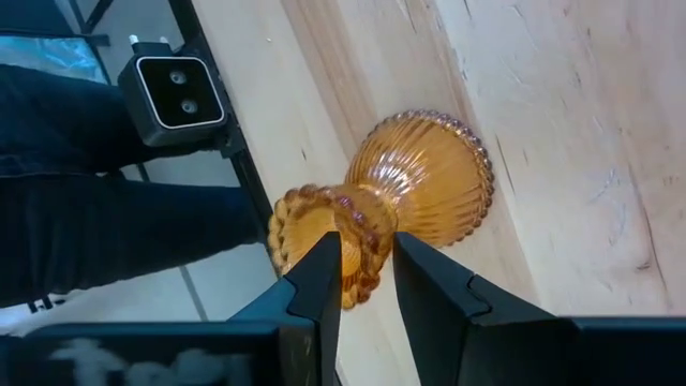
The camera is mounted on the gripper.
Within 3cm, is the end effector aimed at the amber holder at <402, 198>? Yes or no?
yes
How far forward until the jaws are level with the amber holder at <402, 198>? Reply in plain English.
Along the gripper's pointing direction, the amber holder at <402, 198> lies ahead of the fingertips by 3.0cm.
